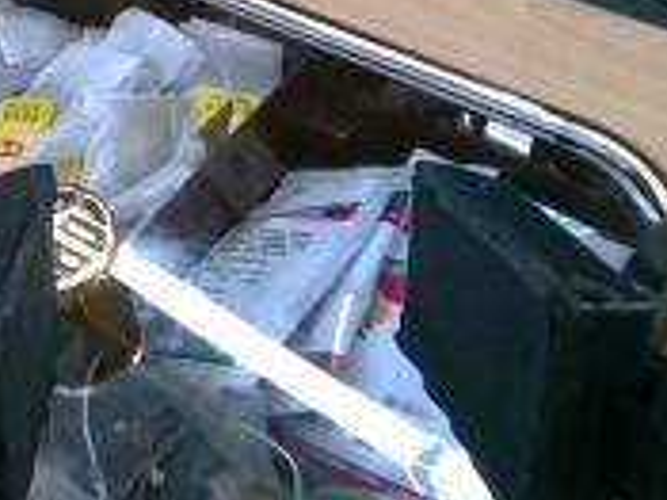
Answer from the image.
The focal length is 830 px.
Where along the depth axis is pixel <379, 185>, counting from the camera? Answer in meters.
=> Looks like 0.248 m.
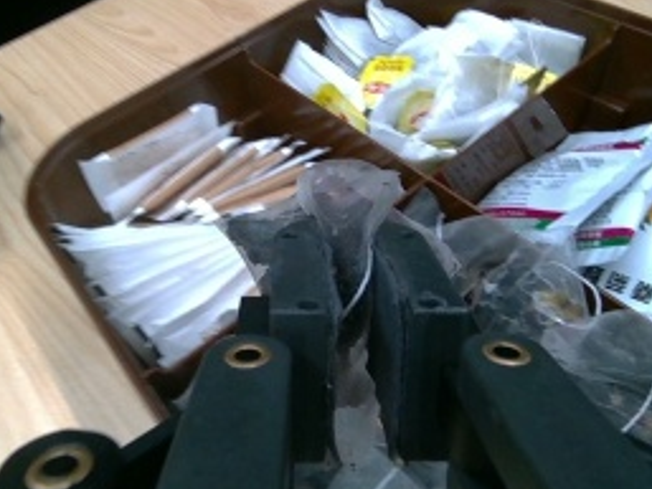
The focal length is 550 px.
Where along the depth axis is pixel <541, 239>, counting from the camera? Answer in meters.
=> Looks like 0.184 m.
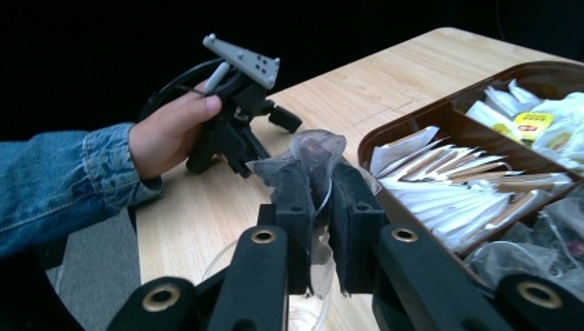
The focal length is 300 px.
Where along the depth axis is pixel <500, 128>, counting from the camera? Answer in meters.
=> Looks like 0.274 m.
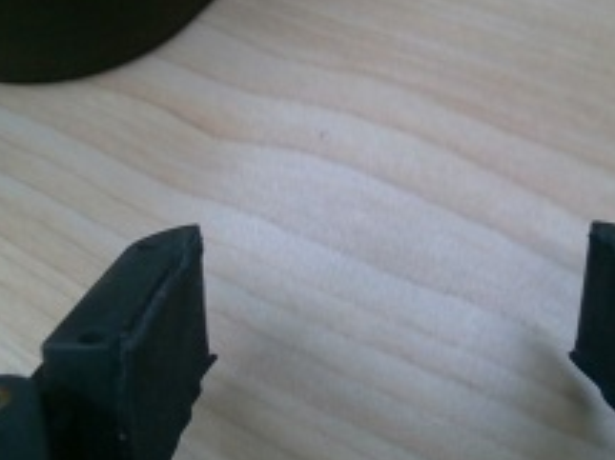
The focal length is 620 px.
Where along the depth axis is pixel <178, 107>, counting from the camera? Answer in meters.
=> Looks like 0.145 m.
